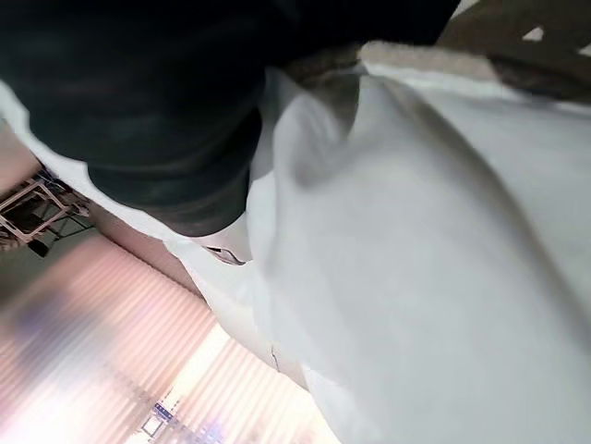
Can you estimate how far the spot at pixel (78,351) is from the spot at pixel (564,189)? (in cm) Straight line: 205.0 cm.
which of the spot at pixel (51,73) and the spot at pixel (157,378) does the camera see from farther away Probably the spot at pixel (157,378).
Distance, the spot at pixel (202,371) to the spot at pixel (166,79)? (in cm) They're about 179.1 cm apart.
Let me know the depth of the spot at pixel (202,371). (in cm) I'd say 162.3 cm.
